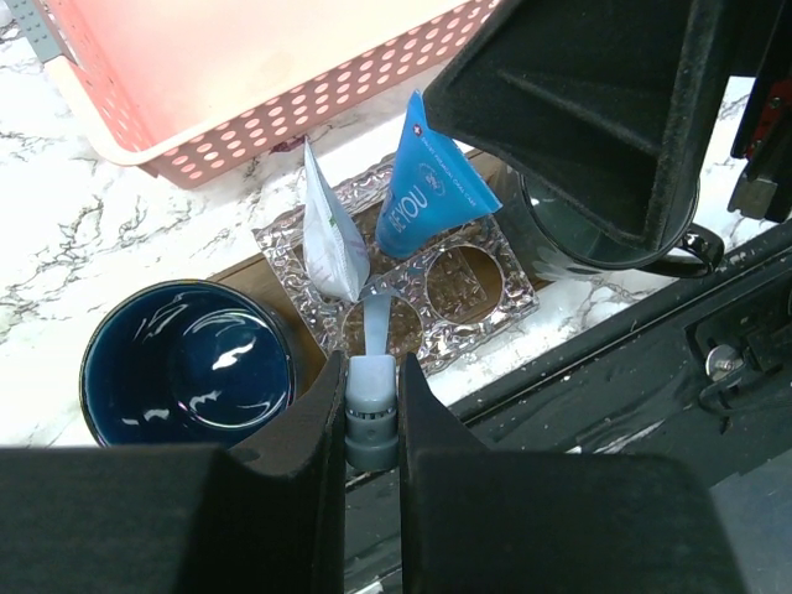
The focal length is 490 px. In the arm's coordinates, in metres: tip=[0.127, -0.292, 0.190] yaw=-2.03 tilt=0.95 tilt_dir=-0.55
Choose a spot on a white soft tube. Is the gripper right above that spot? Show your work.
White soft tube: pixel (332, 241)
Going straight down, the gripper lands at: (378, 364)
Error right in the image ≈ -0.015 m
Error up in the image ≈ 0.036 m
Image right, in the arm's axes = (cos(yaw), sin(yaw)) = (cos(-2.03), sin(-2.03)) = (-0.443, -0.896)
Image up, in the arm's axes = (-sin(yaw), cos(yaw)) = (0.896, -0.443)
Move = error right × image right + error up × image up = -0.015 × (-0.443, -0.896) + 0.036 × (0.896, -0.443) = (0.039, -0.003) m
Target = tip + move = (0.127, -0.292) + (0.039, -0.003) = (0.166, -0.295) m
Distance to move = √(0.039² + (-0.003)²) = 0.039 m
Lined up (within 0.02 m)? 0.039 ≥ 0.02, so no
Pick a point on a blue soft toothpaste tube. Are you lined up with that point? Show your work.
Blue soft toothpaste tube: pixel (433, 186)
Going straight down, the gripper lands at: (378, 364)
Error right in the image ≈ 0.022 m
Error up in the image ≈ 0.062 m
Image right, in the arm's axes = (cos(yaw), sin(yaw)) = (cos(-2.03), sin(-2.03)) = (-0.443, -0.896)
Image up, in the arm's axes = (-sin(yaw), cos(yaw)) = (0.896, -0.443)
Move = error right × image right + error up × image up = 0.022 × (-0.443, -0.896) + 0.062 × (0.896, -0.443) = (0.046, -0.047) m
Target = tip + move = (0.127, -0.292) + (0.046, -0.047) = (0.173, -0.339) m
Distance to move = √(0.046² + (-0.047)²) = 0.066 m
Lined up (within 0.02 m)? 0.066 ≥ 0.02, so no
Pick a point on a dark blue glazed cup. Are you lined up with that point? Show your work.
Dark blue glazed cup: pixel (186, 369)
Going straight down, the gripper lands at: (378, 364)
Error right in the image ≈ -0.099 m
Error up in the image ≈ -0.010 m
Image right, in the arm's axes = (cos(yaw), sin(yaw)) = (cos(-2.03), sin(-2.03)) = (-0.443, -0.896)
Image up, in the arm's axes = (-sin(yaw), cos(yaw)) = (0.896, -0.443)
Move = error right × image right + error up × image up = -0.099 × (-0.443, -0.896) + (-0.010) × (0.896, -0.443) = (0.035, 0.093) m
Target = tip + move = (0.127, -0.292) + (0.035, 0.093) = (0.162, -0.199) m
Distance to move = √(0.035² + 0.093²) = 0.099 m
Lined up (within 0.02 m)? 0.099 ≥ 0.02, so no
